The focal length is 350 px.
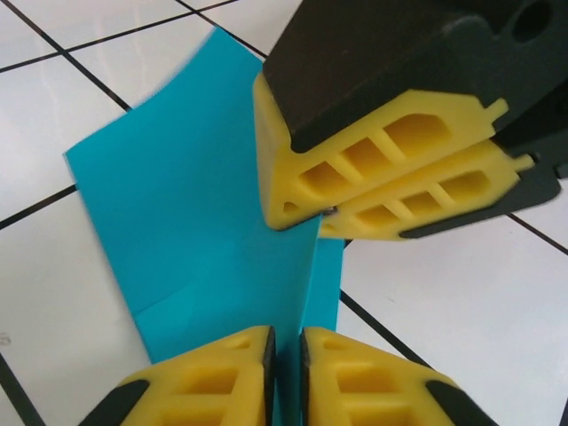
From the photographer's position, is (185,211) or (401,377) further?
(185,211)

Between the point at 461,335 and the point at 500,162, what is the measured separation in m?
0.09

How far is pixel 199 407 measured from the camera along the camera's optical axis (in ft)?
0.19

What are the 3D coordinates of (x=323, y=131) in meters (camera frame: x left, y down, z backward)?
(-0.008, -0.016, -0.068)

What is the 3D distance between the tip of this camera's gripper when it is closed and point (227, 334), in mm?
34

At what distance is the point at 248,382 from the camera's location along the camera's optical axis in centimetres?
6.5

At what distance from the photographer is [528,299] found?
0.494 ft

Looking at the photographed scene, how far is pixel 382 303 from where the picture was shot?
140 mm

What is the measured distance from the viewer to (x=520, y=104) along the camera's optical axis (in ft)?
0.20

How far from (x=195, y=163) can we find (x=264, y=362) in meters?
0.11

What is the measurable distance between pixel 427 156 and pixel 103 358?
0.12m

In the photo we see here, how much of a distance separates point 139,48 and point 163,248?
15.3cm

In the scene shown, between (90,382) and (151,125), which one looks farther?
(151,125)

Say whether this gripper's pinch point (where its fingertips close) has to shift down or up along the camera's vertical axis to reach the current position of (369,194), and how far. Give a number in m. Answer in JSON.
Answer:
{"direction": "up", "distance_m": 0.039}

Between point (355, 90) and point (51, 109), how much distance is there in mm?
180

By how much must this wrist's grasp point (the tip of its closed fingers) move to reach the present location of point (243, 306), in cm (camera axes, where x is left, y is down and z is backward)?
(1.5, -0.2, -3.0)

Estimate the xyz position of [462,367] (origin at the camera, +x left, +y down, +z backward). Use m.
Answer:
(-0.067, 0.057, -0.129)

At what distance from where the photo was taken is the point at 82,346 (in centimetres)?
11.6

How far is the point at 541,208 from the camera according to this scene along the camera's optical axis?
0.18 m

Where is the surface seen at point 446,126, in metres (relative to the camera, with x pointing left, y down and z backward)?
(-0.031, -0.017, -0.066)

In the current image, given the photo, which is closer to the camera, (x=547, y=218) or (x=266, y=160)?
(x=266, y=160)

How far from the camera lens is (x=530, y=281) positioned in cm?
15.6

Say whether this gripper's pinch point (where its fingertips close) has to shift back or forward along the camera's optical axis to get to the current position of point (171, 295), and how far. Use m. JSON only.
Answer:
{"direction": "forward", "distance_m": 0.034}

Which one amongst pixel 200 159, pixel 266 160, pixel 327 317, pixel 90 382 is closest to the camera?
pixel 266 160

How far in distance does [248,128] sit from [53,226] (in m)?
0.10

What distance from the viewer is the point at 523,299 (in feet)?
0.49

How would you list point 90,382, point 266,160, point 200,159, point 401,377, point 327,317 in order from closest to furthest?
point 401,377 → point 266,160 → point 90,382 → point 327,317 → point 200,159
